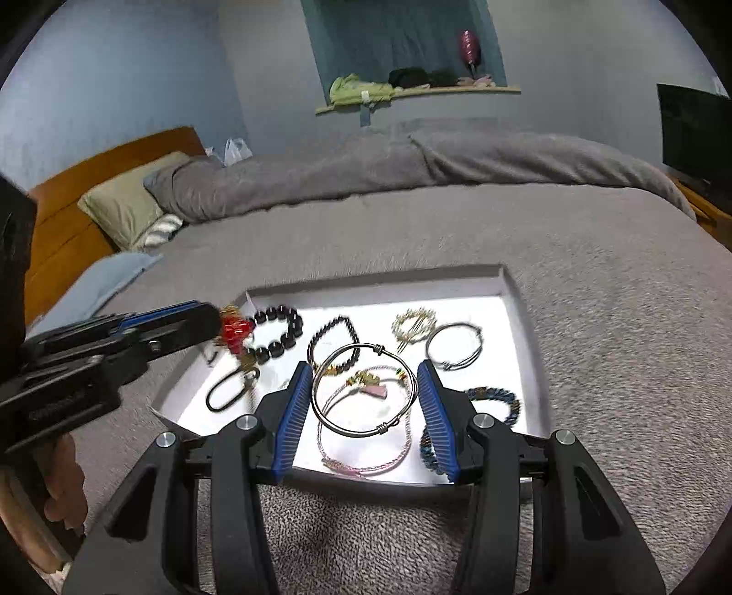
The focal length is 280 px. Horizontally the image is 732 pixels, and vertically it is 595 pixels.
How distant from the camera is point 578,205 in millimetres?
383

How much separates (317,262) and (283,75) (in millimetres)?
2258

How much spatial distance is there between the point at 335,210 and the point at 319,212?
0.141 ft

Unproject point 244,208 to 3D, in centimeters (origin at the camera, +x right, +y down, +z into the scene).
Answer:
(-37.6, -29.3, 80.5)

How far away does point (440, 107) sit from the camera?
169.0 centimetres

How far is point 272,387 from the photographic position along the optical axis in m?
0.226

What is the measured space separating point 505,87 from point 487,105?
233 millimetres

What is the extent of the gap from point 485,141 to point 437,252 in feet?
1.407

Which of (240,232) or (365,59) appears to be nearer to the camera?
(240,232)

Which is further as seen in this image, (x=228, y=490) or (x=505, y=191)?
(x=505, y=191)

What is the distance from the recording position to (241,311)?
0.315m

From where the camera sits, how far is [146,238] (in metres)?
0.841

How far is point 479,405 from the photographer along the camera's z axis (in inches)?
6.42

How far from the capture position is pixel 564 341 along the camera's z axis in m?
0.183

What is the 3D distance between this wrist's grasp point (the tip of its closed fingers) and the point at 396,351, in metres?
0.101

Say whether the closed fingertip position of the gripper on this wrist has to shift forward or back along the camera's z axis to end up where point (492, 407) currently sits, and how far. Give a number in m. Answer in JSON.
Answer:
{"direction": "forward", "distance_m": 0.030}

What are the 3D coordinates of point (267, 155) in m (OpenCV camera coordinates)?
(-0.432, -0.658, 1.107)

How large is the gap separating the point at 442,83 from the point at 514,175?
1.889 meters

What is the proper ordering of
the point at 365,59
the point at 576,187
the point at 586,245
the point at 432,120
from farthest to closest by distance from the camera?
the point at 365,59, the point at 432,120, the point at 576,187, the point at 586,245

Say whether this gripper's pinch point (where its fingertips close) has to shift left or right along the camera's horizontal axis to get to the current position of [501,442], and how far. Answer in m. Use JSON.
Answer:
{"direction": "right", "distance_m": 0.038}

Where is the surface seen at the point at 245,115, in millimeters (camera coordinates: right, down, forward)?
(-1024, -1621, 1918)

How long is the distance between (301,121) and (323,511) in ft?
8.008

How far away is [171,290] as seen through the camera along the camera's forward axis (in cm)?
47.9

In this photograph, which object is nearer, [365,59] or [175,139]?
[175,139]

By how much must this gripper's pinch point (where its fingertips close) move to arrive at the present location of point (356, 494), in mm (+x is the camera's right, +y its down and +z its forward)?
(-4, 72, 1)

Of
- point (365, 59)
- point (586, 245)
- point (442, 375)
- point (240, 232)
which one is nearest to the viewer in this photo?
point (442, 375)

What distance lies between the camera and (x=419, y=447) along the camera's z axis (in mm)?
153
